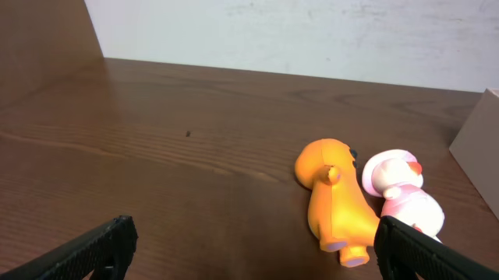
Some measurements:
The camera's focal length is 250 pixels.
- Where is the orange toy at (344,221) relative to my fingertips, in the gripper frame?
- Right by 8.2cm; down by 9.0cm; forward by 9.8cm.
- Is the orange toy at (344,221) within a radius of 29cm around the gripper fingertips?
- Yes.
